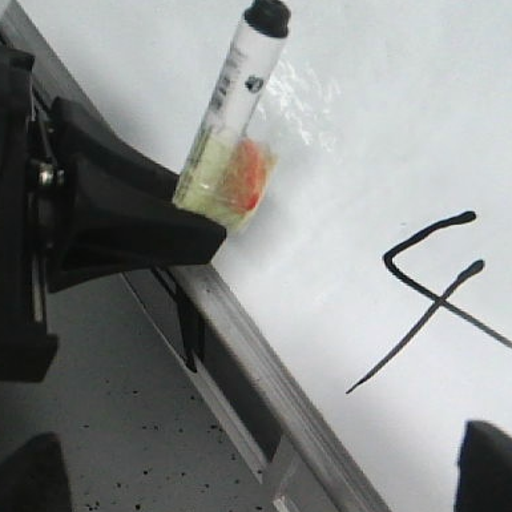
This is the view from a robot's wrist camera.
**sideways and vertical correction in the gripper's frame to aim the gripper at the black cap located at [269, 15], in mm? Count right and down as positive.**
(3, -82)

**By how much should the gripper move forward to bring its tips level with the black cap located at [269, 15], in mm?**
118

